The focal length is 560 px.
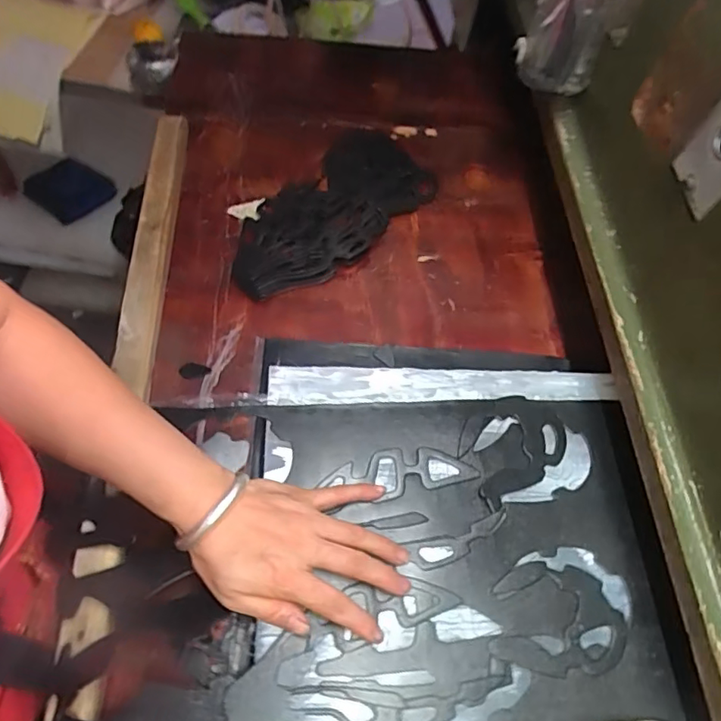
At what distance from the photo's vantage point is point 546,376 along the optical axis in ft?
1.720

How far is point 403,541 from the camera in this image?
43.2cm

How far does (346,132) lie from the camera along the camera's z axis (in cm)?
69.7

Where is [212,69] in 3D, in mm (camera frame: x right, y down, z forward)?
(-191, -376, 721)

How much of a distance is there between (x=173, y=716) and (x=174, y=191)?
1.593 feet

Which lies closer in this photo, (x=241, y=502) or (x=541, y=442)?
(x=241, y=502)

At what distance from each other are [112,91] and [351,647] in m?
0.919

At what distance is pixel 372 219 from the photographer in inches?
24.97

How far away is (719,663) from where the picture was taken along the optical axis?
1.189ft

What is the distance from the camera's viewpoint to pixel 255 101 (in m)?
0.708

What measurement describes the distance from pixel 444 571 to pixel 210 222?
0.437 m

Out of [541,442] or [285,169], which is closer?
[541,442]

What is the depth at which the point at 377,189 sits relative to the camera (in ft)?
2.130

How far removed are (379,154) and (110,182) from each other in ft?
2.944

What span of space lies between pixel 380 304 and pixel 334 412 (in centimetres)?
16.6

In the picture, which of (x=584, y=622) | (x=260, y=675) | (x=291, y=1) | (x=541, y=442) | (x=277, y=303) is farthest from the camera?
(x=291, y=1)

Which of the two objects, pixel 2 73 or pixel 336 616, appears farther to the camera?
pixel 2 73

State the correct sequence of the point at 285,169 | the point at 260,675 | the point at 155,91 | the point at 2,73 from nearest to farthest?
the point at 260,675 < the point at 285,169 < the point at 155,91 < the point at 2,73

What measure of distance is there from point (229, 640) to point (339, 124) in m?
0.590

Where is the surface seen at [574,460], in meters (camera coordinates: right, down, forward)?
(0.186, 0.087, 0.485)

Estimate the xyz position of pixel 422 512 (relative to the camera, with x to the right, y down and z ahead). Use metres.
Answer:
(0.050, 0.122, 0.447)

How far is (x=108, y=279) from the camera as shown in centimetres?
131.4

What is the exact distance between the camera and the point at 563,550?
442 millimetres
